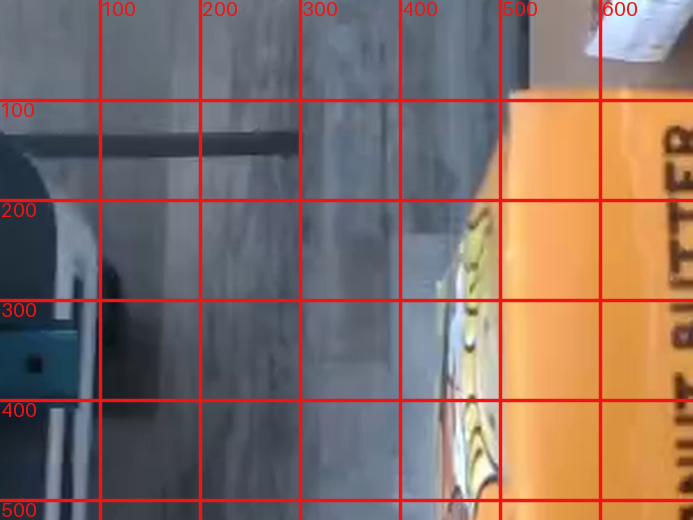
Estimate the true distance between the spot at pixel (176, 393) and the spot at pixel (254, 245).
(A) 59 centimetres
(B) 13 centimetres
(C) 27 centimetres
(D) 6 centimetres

B

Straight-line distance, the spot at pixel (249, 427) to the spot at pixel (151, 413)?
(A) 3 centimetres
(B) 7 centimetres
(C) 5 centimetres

B

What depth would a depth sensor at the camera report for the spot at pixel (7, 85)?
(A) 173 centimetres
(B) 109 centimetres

B

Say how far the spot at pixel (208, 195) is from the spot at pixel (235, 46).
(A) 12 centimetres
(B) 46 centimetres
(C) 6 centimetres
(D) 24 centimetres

A

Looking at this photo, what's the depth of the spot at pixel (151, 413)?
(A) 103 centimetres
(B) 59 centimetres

A

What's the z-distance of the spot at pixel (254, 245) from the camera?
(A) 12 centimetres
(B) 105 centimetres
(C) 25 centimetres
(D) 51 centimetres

B

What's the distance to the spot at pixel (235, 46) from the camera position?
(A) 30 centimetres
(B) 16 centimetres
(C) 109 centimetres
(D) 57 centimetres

C

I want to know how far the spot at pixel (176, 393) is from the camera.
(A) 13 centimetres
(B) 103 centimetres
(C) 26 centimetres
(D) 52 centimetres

B

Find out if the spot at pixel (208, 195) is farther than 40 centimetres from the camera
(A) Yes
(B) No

A

